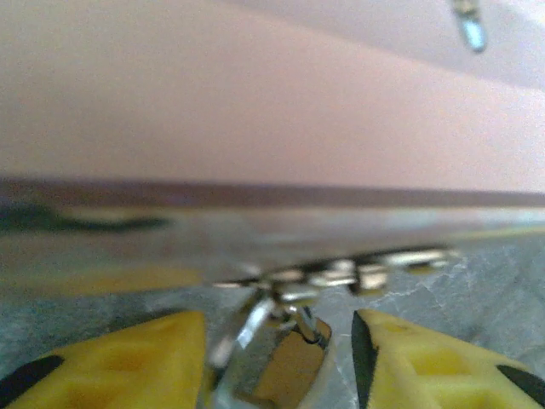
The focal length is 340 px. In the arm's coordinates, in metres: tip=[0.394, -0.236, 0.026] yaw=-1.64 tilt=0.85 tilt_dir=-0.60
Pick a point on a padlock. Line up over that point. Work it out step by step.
Padlock: pixel (294, 375)
Spot straight below the gripper: (251, 325)
Gap right in the image ≈ 0.015 m
Gap up in the image ≈ -0.016 m
Image right, in the arm's axes = (cos(yaw), sin(yaw)) = (cos(-1.64), sin(-1.64)) = (-0.069, -0.998)
Image up, in the arm's axes = (-sin(yaw), cos(yaw)) = (0.998, -0.069)
Move = gap right * image right + gap up * image up = 0.015 * (-0.069, -0.998) + (-0.016) * (0.998, -0.069) = (-0.017, -0.014) m
New position = tip + move = (0.394, -0.236) + (-0.017, -0.014) = (0.377, -0.250) m
Length of the move = sqrt((-0.017)^2 + (-0.014)^2) = 0.022 m
Lined up before the move (within 0.02 m)? 0.022 >= 0.02, so no
